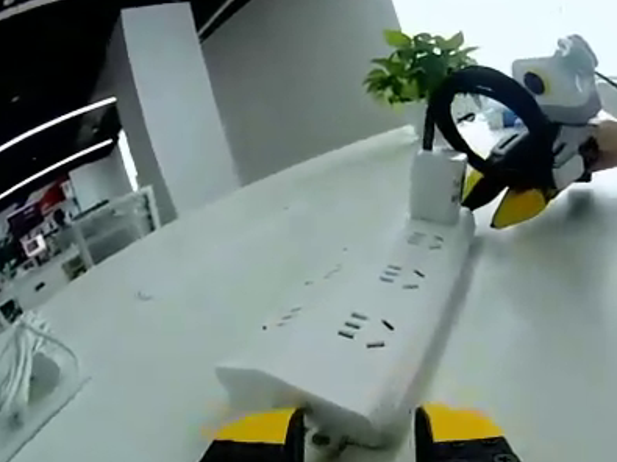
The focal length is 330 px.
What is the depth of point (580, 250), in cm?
19.7
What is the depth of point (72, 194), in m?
3.88
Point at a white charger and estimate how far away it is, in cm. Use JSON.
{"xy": [438, 183], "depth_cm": 21.8}
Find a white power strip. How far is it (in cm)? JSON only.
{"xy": [360, 331], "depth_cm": 13.9}
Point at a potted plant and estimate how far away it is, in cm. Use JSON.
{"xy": [419, 63], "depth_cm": 80.4}
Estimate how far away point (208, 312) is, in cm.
26.1
